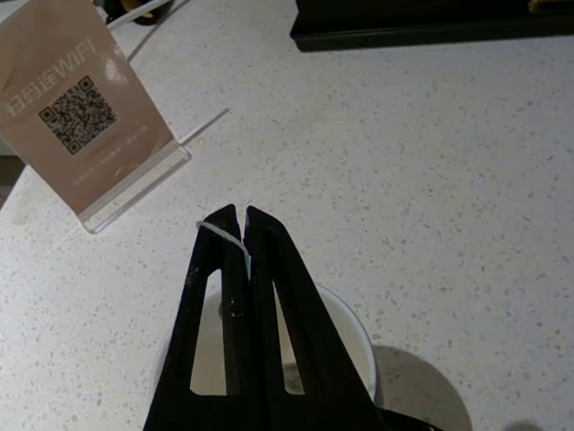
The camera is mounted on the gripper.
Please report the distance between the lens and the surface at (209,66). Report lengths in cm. 48 centimetres from the camera.
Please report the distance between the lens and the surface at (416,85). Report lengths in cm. 41 centimetres from the camera.
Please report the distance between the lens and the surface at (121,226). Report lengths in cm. 40 centimetres from the camera.
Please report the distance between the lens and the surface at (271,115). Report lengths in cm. 43 centimetres from the camera.
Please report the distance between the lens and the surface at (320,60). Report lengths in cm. 45 centimetres from the camera.
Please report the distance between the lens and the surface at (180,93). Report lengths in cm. 47 centimetres from the camera.
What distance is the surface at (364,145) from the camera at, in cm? It's roughly 39 centimetres from the lens.
